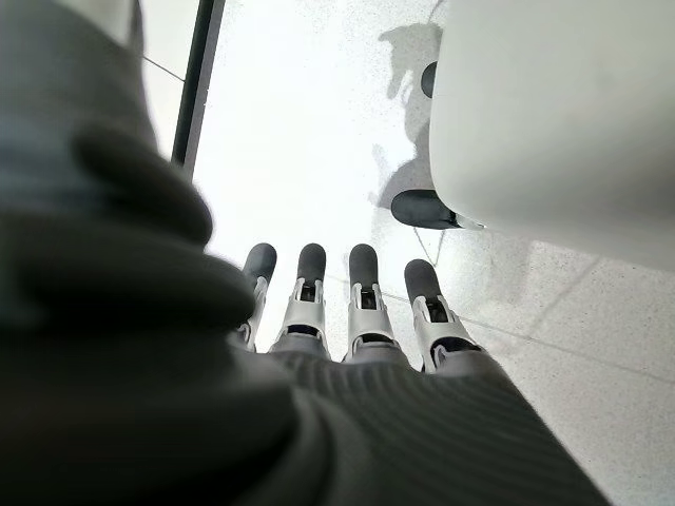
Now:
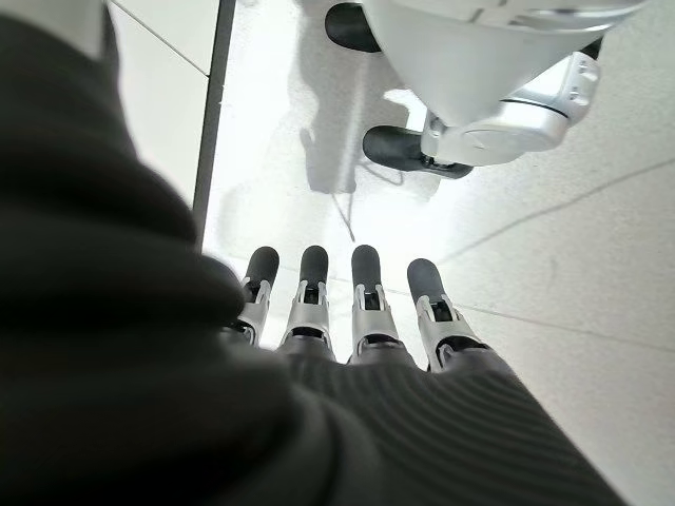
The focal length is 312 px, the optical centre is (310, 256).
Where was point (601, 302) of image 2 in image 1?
[535, 313]
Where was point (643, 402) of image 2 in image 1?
[588, 427]
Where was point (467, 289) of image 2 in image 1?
hidden
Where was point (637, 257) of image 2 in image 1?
[574, 268]
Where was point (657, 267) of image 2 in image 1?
[598, 279]
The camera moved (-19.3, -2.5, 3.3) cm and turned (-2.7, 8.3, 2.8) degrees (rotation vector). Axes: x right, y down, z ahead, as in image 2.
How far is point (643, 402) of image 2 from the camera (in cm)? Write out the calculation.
Match in image 1: (588, 427)
Lens distortion: too large to triangulate
Estimated depth: about 50.1 cm
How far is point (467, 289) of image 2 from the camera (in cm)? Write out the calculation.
Match in image 1: hidden, so can't triangulate
Estimated depth: about 54.8 cm
